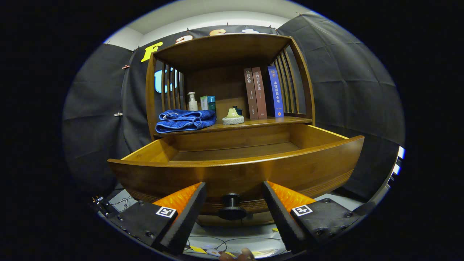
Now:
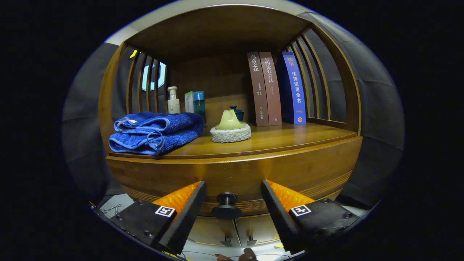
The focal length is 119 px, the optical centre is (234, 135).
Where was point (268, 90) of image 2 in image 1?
[257, 95]
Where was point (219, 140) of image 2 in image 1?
[227, 123]
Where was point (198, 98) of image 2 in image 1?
[211, 100]
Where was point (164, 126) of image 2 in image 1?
[198, 116]
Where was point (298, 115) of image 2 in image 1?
[278, 111]
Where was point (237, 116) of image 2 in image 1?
[237, 112]
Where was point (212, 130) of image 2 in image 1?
[223, 119]
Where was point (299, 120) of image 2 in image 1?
[278, 114]
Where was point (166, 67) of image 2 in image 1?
[183, 76]
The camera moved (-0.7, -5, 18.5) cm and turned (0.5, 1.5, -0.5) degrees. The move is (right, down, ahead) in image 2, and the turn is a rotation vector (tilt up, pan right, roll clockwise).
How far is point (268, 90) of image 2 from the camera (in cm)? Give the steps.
Same point in image 1: (257, 95)
Lens distortion: too large to triangulate
Depth ~ 30.2 cm
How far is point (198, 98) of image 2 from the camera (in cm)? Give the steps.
Same point in image 1: (211, 100)
Lens distortion: too large to triangulate
Depth ~ 34.9 cm
